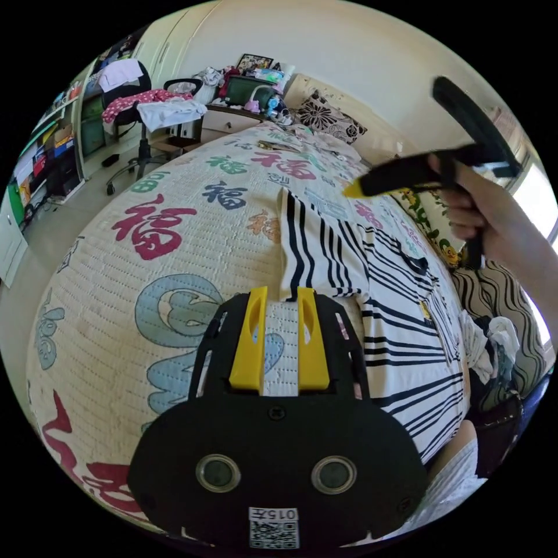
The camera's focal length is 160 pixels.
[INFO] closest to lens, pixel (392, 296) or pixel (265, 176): pixel (392, 296)
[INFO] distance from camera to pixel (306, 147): 83.5cm
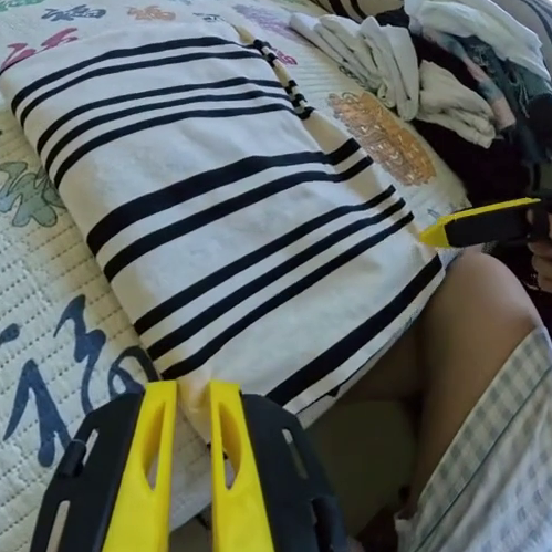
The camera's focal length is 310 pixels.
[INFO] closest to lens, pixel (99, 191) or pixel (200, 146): pixel (99, 191)
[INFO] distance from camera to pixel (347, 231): 30.1cm
